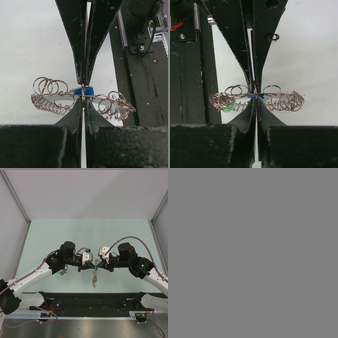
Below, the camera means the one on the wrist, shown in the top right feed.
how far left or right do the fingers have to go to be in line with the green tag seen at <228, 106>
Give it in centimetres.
4.0 left
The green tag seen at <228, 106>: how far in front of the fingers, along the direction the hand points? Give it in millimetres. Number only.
18
